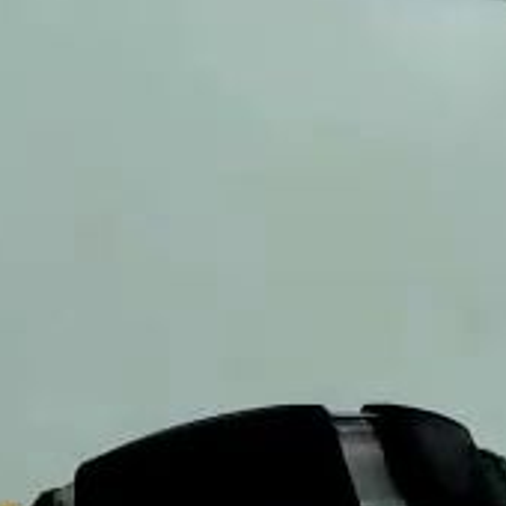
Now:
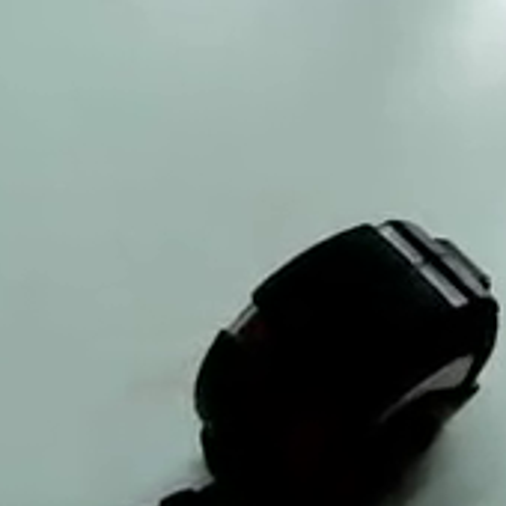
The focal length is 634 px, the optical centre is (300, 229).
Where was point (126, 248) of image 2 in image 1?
[157, 296]
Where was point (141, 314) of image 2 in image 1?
[133, 385]
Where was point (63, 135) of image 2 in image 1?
[153, 141]
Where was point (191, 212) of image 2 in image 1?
[261, 268]
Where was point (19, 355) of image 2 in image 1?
out of view
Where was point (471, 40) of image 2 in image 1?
out of view
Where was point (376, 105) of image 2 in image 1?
out of view
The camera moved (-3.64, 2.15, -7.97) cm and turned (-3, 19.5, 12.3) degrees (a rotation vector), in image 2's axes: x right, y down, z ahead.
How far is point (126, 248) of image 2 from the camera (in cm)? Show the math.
In image 1: (157, 296)
Lens distortion: too large to triangulate
Estimated depth ≈ 26.4 cm
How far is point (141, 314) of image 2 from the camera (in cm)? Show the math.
In image 1: (133, 385)
Lens distortion: too large to triangulate
Estimated depth ≈ 23.9 cm
